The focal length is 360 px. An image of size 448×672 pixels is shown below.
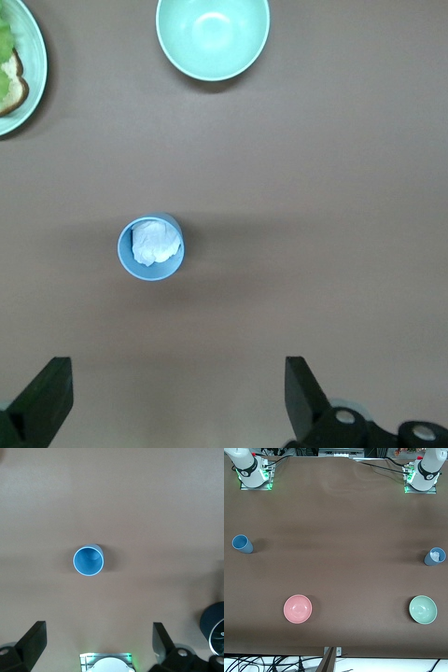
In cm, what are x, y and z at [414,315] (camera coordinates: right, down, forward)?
(30.0, 14.6, 58.7)

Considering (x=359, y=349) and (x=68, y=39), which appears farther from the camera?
(x=359, y=349)

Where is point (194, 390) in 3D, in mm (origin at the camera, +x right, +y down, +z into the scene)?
(-48, 272, 583)

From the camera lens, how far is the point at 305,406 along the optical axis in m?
0.119

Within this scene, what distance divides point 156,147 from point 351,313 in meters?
0.391

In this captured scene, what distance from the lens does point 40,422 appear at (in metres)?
0.117

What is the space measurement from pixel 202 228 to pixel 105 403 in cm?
33.3

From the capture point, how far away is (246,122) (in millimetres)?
506

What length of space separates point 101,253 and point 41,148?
16.9 centimetres

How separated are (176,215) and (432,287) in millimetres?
413

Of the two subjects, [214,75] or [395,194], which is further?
[395,194]

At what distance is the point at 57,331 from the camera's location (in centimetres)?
54.4

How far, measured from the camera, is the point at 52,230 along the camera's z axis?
513mm

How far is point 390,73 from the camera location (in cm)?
50.9

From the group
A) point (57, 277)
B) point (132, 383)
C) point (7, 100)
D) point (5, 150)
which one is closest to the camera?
point (7, 100)

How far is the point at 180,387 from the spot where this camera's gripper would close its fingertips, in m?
0.467

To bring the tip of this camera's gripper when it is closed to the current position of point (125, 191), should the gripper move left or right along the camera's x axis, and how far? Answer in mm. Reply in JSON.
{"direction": "left", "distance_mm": 121}

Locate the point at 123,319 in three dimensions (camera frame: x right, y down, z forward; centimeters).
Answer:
(-15.6, 14.8, 54.9)

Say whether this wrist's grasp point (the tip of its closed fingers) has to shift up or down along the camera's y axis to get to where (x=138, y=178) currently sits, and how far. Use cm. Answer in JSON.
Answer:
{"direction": "up", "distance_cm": 13.0}

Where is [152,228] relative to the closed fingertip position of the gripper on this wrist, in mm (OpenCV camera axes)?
(-75, -57, 315)

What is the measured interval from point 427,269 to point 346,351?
0.586 feet

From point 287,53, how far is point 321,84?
62mm

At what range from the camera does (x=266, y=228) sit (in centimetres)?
53.9

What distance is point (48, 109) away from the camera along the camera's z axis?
0.480 meters

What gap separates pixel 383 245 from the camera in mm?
559

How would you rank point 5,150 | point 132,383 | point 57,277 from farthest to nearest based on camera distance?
1. point 132,383
2. point 57,277
3. point 5,150
